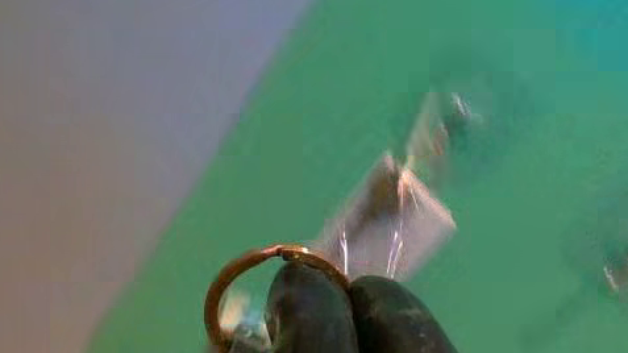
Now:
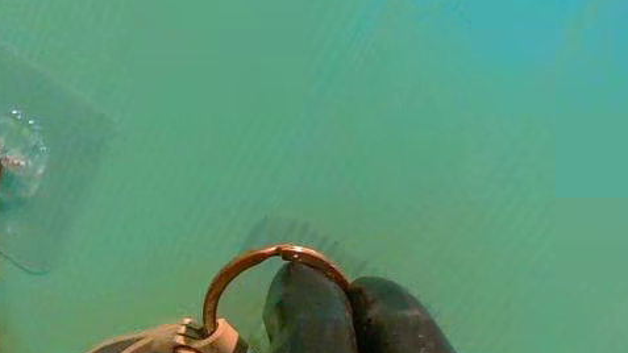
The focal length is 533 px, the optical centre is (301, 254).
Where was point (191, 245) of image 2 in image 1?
[547, 173]
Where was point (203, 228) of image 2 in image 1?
[558, 163]
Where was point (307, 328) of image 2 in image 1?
on the gripper
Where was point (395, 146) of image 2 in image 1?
out of view
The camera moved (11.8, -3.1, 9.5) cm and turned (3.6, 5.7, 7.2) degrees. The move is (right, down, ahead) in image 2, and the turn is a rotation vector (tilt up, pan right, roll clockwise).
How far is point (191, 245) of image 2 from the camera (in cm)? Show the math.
In image 1: (547, 173)
Lens distortion: small
With the camera's turn undone = (547, 173) rotated by (-3.6, -5.7, -7.2) degrees = (474, 184)
Disparity in x = 474 − 191 = 283 px
Pixels from centre = 474 − 301 = 173 px
Depth = (focal length × move right − pixels from centre × move ahead) ÷ disparity = (533 × 11.8 − 173 × 9.5) ÷ 283 = (6289.4 − 1643.5) ÷ 283 = 4645.9 ÷ 283 = 16.4 cm
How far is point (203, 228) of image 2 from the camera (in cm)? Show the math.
In image 1: (558, 163)
Lens distortion: small
With the camera's turn undone = (558, 163) rotated by (-3.6, -5.7, -7.2) degrees = (483, 173)
Disparity in x = 483 − 203 = 280 px
Pixels from centre = 483 − 301 = 182 px
Depth = (focal length × move right − pixels from centre × move ahead) ÷ disparity = (533 × 11.8 − 182 × 9.5) ÷ 280 = (6289.4 − 1729) ÷ 280 = 4560.4 ÷ 280 = 16.3 cm
